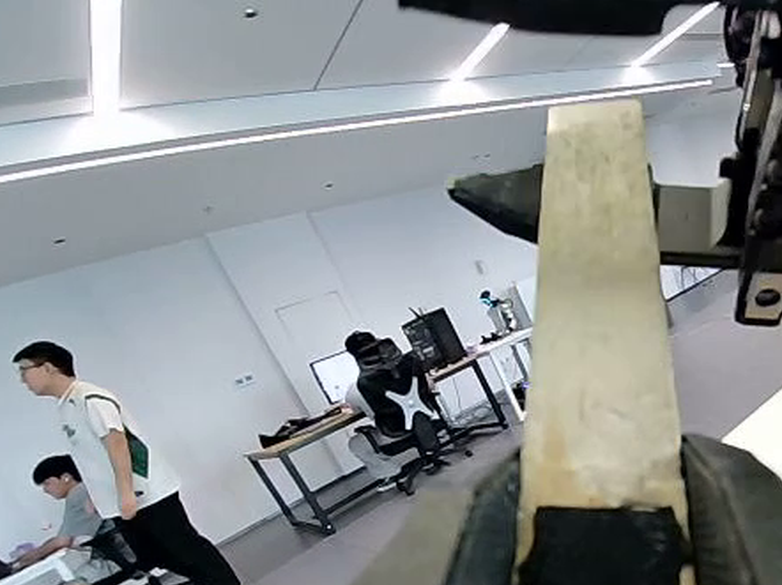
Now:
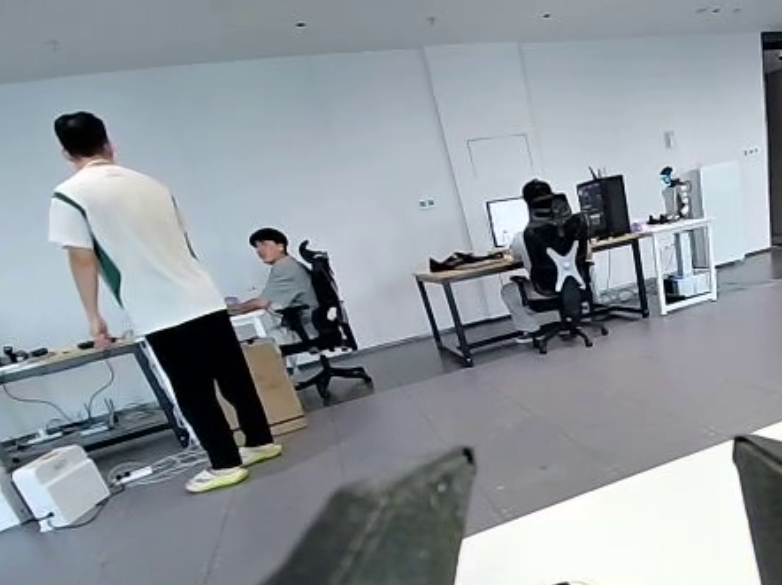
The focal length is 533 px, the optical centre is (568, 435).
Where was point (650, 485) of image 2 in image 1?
out of view
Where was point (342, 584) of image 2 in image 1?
on the gripper
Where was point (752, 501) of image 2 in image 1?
on the gripper
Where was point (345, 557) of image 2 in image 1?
on the gripper
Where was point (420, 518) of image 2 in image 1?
on the gripper
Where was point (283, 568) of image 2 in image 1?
on the gripper
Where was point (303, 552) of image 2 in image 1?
on the gripper
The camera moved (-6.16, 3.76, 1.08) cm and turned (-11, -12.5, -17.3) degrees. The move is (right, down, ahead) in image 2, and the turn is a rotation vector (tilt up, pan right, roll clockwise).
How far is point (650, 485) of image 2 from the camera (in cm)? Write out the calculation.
In image 1: out of view, so can't triangulate
Depth by eye: about 45.9 cm
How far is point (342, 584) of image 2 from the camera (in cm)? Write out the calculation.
In image 1: it moves with the camera, so can't triangulate
Depth by eye: about 5.9 cm
